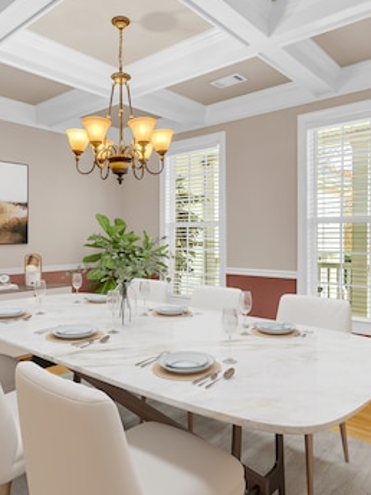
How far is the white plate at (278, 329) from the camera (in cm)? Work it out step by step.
Opposite edges: (254, 328), (296, 328)
Actual size ≈ 20.7 cm
Size in pixels = 296 - 254 = 42 px
Focal length ≈ 420 px
Depth = focal length · actual size / size in pixels = 420 · 20.7 / 42 = 207.0 cm
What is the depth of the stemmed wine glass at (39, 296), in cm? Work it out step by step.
Opposite edges: (40, 278), (40, 314)
Actual size ≈ 23.1 cm
Size in pixels = 314 - 278 = 36 px
Depth = focal length · actual size / size in pixels = 420 · 23.1 / 36 = 269.5 cm
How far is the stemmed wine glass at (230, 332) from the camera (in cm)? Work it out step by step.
Opposite edges: (230, 307), (230, 365)
Actual size ≈ 25.2 cm
Size in pixels = 365 - 307 = 58 px
Depth = focal length · actual size / size in pixels = 420 · 25.2 / 58 = 182.5 cm
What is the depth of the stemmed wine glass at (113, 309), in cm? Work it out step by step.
Opposite edges: (114, 289), (114, 331)
Actual size ≈ 23.4 cm
Size in pixels = 331 - 289 = 42 px
Depth = focal length · actual size / size in pixels = 420 · 23.4 / 42 = 234.0 cm
